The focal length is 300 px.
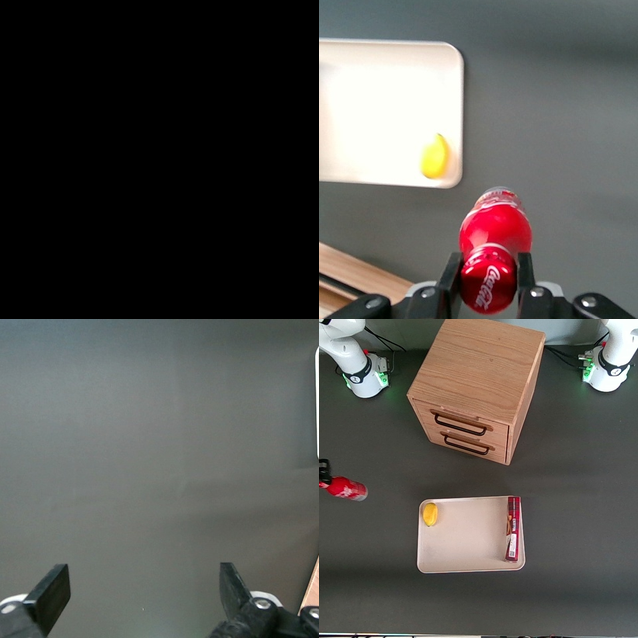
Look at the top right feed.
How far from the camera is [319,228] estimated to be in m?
0.65

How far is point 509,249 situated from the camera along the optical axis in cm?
16.0

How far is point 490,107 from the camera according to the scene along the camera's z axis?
0.56 m

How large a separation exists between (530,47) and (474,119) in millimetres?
164

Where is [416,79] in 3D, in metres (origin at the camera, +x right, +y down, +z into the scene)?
(-0.114, -0.149, 0.572)

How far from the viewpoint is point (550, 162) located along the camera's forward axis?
56.0 centimetres

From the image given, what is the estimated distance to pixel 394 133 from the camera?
59.5 centimetres

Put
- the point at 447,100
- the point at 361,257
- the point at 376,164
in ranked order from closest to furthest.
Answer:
the point at 447,100 < the point at 376,164 < the point at 361,257

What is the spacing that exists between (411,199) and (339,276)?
0.20 m

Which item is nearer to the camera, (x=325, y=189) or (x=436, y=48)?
(x=436, y=48)

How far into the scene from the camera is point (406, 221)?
62.2cm

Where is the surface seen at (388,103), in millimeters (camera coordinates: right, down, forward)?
(-170, -106, 588)

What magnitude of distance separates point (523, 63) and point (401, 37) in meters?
0.23

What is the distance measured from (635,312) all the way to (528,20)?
0.62 meters

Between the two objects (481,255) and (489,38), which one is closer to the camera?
(481,255)

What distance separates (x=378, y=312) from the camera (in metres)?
0.10

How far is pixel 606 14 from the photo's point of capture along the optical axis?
1.660 feet

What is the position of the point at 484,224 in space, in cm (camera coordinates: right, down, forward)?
(0.3, 3.7, 17.1)

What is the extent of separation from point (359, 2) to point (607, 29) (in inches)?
17.60

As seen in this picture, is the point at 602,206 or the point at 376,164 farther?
the point at 376,164

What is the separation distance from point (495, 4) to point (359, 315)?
544mm

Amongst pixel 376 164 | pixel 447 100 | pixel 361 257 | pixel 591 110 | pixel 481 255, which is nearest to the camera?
pixel 481 255

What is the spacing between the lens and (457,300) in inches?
5.42
